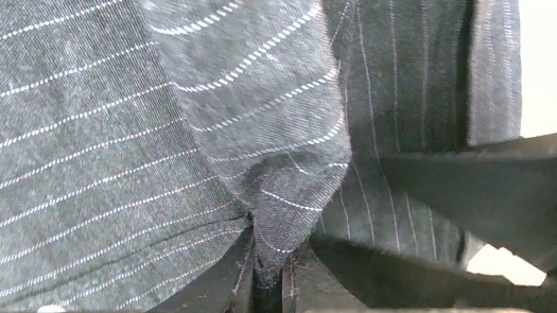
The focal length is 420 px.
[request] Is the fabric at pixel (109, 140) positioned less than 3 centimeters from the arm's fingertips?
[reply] Nope.
